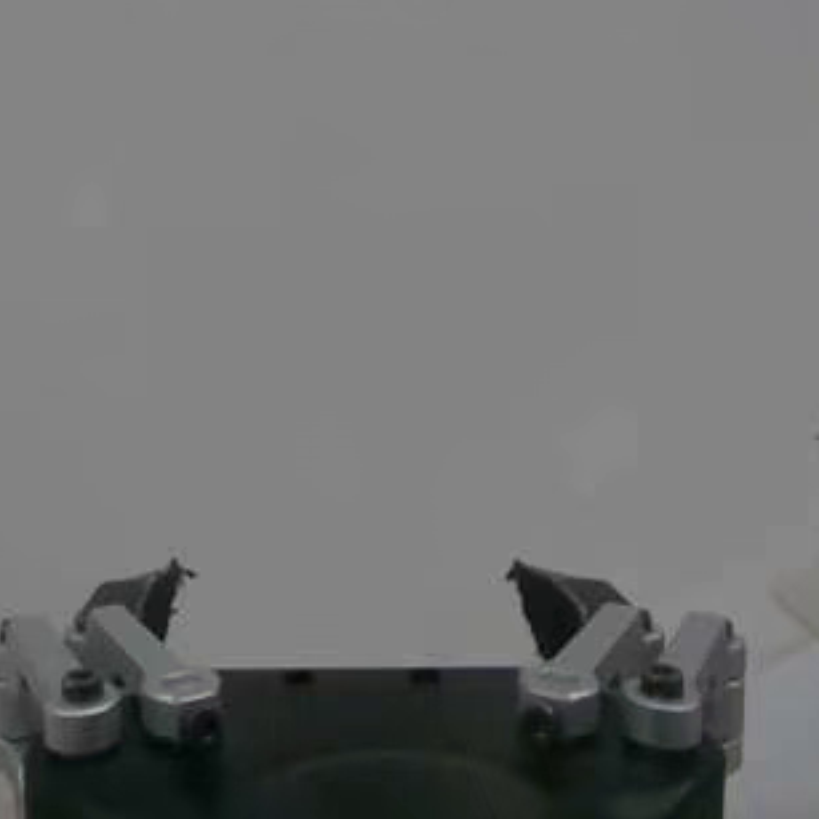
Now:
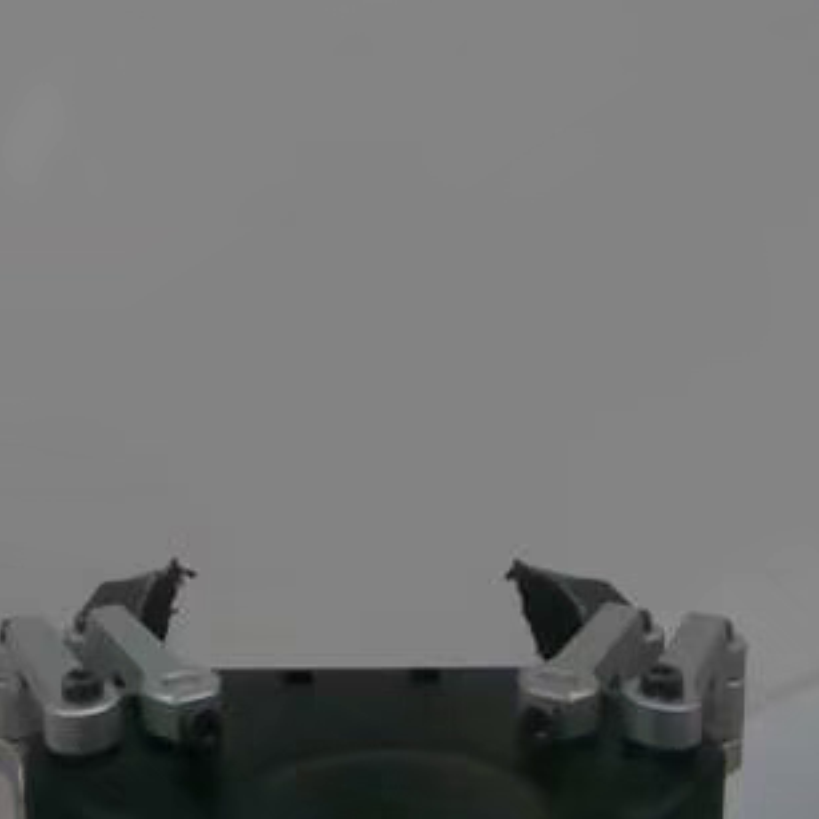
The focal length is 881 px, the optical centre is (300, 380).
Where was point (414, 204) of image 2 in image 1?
[351, 208]
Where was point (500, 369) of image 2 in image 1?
[438, 371]
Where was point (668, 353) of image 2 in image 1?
[601, 353]
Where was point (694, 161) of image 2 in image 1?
[623, 165]
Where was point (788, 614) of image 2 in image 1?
[720, 607]
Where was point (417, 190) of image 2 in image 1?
[354, 195]
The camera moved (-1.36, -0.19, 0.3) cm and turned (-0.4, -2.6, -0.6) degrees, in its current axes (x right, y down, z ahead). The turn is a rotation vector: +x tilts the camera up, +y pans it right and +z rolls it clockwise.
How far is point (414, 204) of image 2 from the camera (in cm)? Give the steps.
In image 1: (351, 208)
Lens distortion: small
Corrected for the turn = (351, 208) rotated by (0.4, 2.6, 0.6) degrees = (393, 202)
Disparity in x = 393 - 414 = -21 px
Pixels from centre = 393 - 300 = 93 px
Depth = (focal length × move right - pixels from centre × move ahead) / disparity = (881 × (-1.36) - 93 × 0.3) / (-21) = (-1198.16 - 27.9) / (-21) = -1226.06 / (-21) = 58.4 cm
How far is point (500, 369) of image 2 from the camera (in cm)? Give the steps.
In image 1: (438, 371)
Lens distortion: small
Corrected for the turn = (438, 371) rotated by (0.4, 2.6, 0.6) degrees = (479, 366)
Disparity in x = 479 - 500 = -21 px
Pixels from centre = 479 - 300 = 179 px
Depth = (focal length × move right - pixels from centre × move ahead) / disparity = (881 × (-1.36) - 179 × 0.3) / (-21) = (-1198.16 - 53.7) / (-21) = -1251.86 / (-21) = 59.6 cm
